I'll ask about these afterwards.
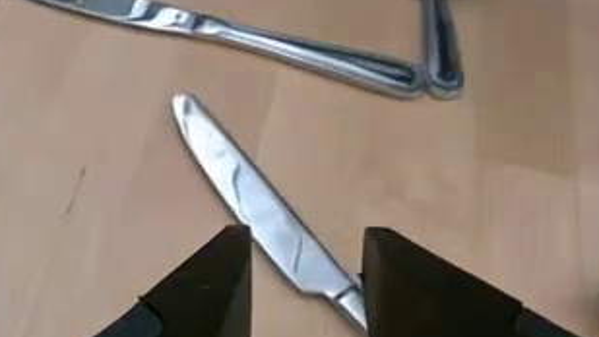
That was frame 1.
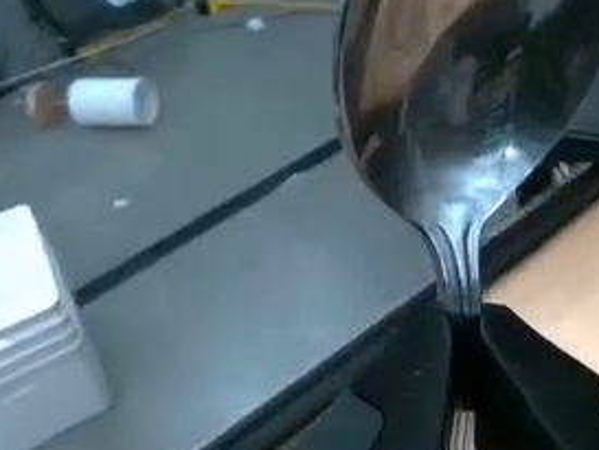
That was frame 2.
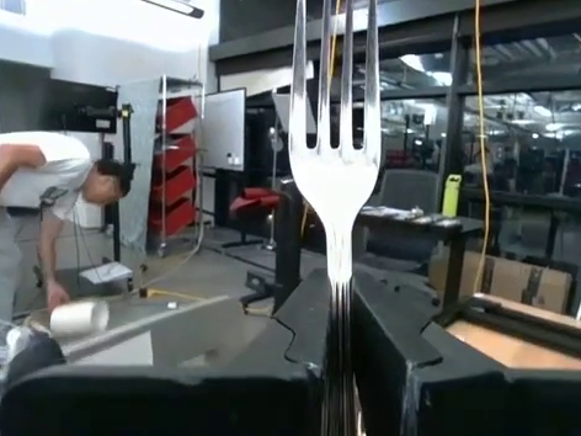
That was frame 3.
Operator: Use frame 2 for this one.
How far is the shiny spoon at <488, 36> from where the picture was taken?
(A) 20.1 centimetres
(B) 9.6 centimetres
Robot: (B) 9.6 centimetres
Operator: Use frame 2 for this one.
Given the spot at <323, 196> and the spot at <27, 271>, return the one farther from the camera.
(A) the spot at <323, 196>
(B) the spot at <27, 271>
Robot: (A) the spot at <323, 196>
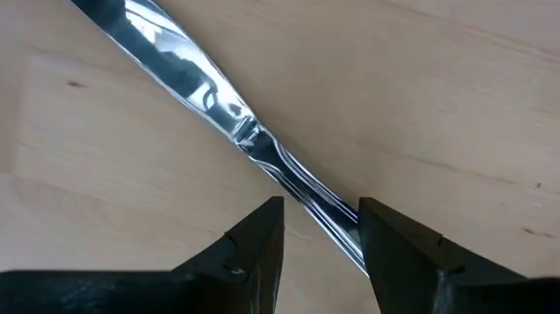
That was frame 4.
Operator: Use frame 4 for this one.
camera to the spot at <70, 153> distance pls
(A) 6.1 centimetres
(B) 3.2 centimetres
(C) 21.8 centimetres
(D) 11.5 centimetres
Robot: (D) 11.5 centimetres
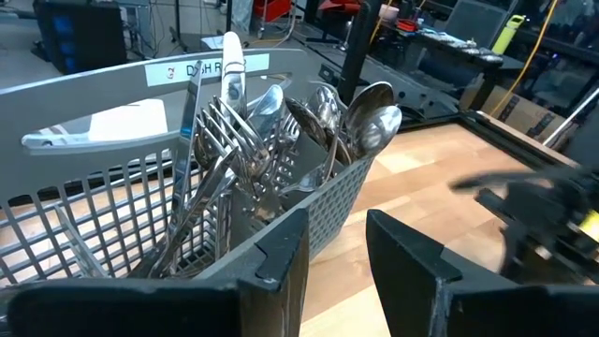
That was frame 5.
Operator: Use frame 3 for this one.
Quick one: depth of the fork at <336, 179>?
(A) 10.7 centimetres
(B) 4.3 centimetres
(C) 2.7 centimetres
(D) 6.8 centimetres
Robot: (A) 10.7 centimetres
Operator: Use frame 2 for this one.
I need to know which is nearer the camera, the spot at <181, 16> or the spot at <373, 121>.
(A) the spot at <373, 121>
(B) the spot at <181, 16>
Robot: (A) the spot at <373, 121>
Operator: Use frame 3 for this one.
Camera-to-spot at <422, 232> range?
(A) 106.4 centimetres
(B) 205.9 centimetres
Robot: (B) 205.9 centimetres
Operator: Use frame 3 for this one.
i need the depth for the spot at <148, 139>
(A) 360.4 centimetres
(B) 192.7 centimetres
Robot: (A) 360.4 centimetres
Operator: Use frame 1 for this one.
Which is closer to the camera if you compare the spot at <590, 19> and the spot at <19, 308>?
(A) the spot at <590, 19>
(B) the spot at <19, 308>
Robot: (B) the spot at <19, 308>
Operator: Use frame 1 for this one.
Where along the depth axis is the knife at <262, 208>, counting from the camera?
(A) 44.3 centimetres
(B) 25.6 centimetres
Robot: (B) 25.6 centimetres
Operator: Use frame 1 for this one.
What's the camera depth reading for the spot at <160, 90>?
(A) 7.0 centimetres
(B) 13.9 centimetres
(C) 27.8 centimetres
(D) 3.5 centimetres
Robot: (C) 27.8 centimetres
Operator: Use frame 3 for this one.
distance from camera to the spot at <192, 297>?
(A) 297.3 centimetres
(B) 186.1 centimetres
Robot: (A) 297.3 centimetres
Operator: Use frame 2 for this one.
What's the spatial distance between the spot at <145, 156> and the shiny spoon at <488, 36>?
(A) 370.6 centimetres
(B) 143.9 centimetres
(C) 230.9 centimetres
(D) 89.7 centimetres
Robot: (C) 230.9 centimetres
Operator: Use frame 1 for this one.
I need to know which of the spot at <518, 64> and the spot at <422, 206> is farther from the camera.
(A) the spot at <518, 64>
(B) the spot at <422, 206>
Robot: (A) the spot at <518, 64>
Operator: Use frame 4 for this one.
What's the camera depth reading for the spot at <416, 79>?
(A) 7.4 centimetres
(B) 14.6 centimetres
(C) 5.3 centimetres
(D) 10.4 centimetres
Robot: (D) 10.4 centimetres
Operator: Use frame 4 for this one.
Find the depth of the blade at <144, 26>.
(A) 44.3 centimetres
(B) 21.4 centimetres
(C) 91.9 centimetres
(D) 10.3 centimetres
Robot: (D) 10.3 centimetres
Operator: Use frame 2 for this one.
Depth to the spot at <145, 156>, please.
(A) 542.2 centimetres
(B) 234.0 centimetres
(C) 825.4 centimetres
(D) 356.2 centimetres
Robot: (B) 234.0 centimetres
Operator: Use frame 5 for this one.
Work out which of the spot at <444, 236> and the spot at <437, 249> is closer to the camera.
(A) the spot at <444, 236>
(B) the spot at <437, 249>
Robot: (B) the spot at <437, 249>
